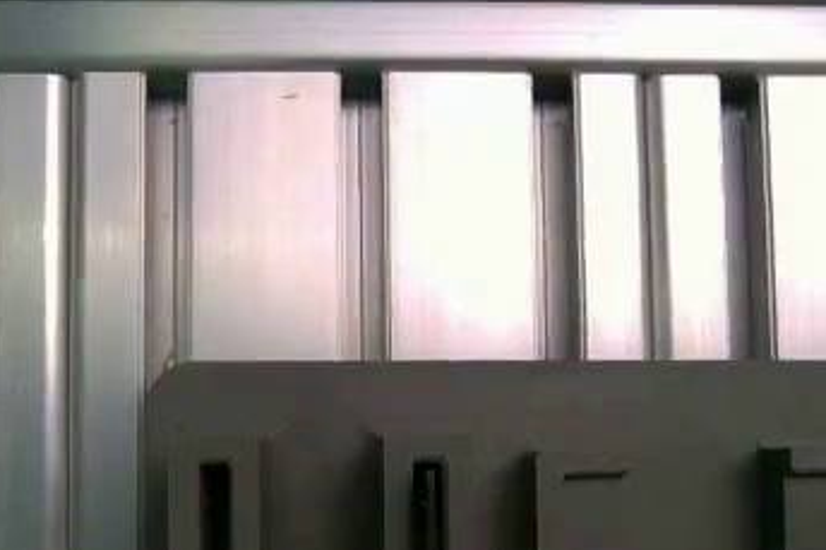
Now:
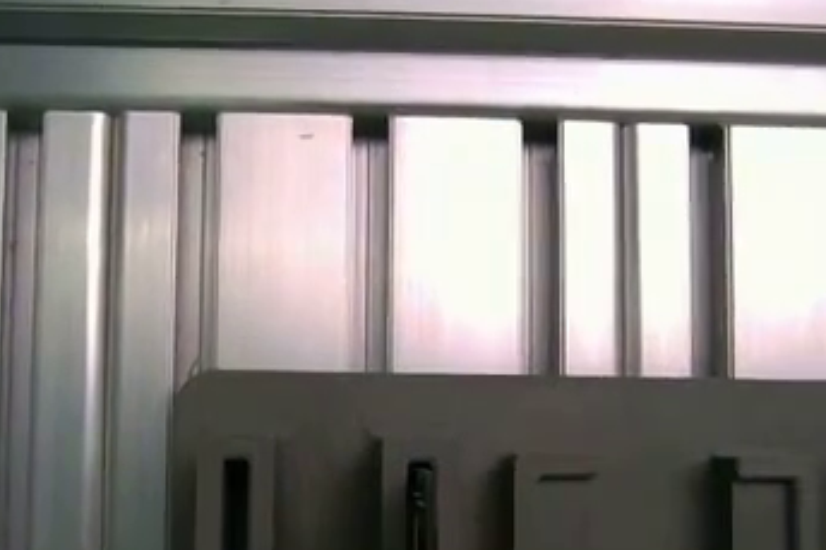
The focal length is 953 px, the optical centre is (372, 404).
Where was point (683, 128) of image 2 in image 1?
[713, 80]
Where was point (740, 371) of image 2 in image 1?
[785, 351]
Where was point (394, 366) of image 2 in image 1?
[394, 353]
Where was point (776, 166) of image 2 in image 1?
[819, 121]
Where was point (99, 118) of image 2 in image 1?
[55, 81]
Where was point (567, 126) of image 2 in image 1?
[584, 80]
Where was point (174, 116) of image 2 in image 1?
[139, 77]
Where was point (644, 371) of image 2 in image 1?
[676, 353]
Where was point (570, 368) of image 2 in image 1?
[592, 352]
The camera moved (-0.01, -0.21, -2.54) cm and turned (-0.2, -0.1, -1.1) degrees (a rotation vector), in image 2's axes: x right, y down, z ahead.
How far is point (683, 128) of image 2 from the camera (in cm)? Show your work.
Match in image 1: (713, 80)
Lens distortion: small
Corrected for the turn = (713, 80) rotated by (0.2, 0.1, 1.1) degrees = (721, 83)
Shift in y = 83 − 128 = -45 px
Pixels from centre = 83 − 404 = -321 px
Depth = (focal length × move down − pixels from centre × move ahead) / shift = (953 × (-0.21) − (-321) × (-2.54)) / (-45) = (-200.13 − 815.34) / (-45) = -1015.47 / (-45) = 22.6 cm
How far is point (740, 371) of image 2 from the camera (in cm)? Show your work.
Match in image 1: (785, 351)
Lens distortion: small
Corrected for the turn = (785, 351) rotated by (0.2, 0.1, 1.1) degrees = (788, 356)
Shift in x = 788 − 740 = 48 px
Pixels from centre = 788 − 372 = 416 px
Depth = (focal length × move right − pixels from centre × move ahead) / shift = (953 × (-0.01) − 416 × (-2.54)) / 48 = (-9.53 − (-1056.64)) / 48 = 1047.11 / 48 = 21.8 cm
